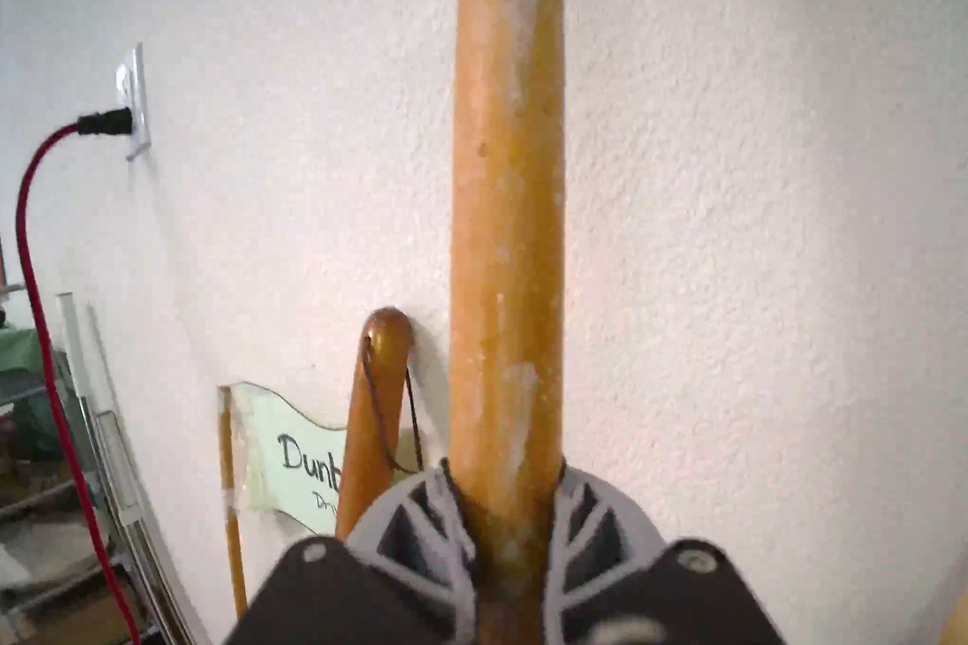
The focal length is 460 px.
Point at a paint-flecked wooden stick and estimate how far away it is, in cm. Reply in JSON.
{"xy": [507, 170], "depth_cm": 8.5}
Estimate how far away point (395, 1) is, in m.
0.26
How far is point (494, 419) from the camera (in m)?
0.09
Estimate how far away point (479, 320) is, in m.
0.09
